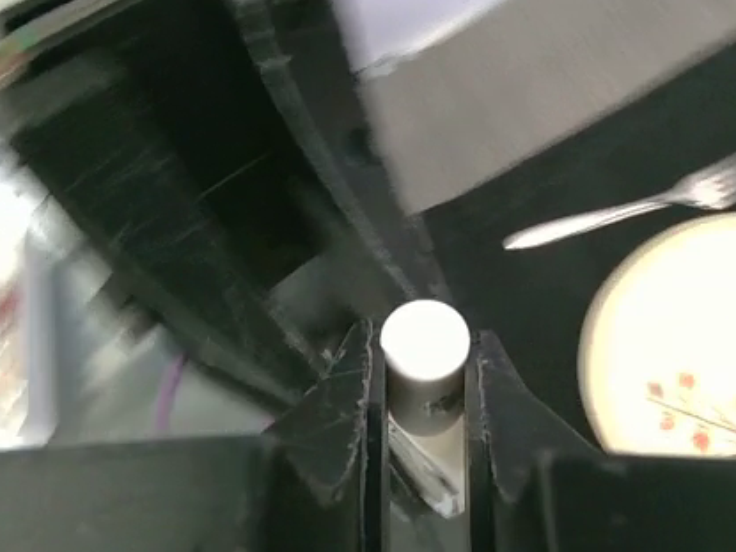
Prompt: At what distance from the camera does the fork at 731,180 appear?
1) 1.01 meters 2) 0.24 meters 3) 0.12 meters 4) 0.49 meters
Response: 4

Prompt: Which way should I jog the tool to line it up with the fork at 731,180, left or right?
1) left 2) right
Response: 2

